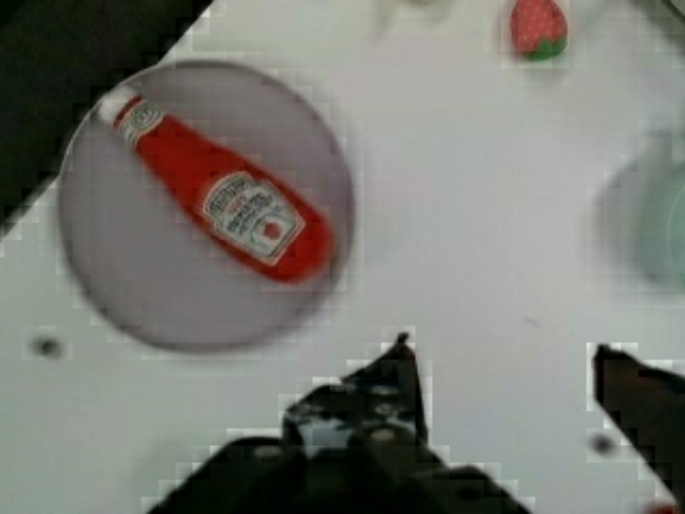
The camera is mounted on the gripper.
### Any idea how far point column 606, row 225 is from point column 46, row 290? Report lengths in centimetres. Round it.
53 centimetres

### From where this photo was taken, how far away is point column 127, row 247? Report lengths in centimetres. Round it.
62 centimetres

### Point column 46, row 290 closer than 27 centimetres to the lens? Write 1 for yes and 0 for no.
0

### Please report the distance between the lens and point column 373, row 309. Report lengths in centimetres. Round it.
62 centimetres

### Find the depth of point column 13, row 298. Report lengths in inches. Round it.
25 inches

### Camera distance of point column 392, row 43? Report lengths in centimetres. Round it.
61 centimetres

